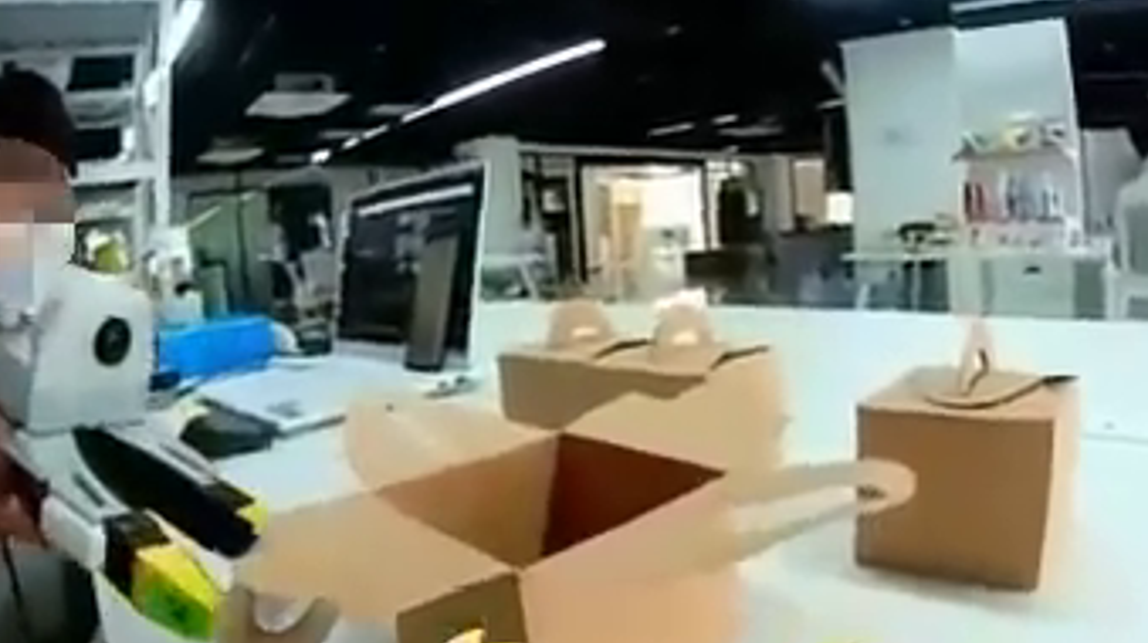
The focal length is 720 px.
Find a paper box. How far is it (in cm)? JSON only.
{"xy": [553, 384], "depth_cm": 49.8}
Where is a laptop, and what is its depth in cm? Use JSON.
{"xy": [411, 235], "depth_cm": 88.4}
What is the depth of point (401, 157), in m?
5.484
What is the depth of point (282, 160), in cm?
529.9
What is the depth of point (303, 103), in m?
4.998
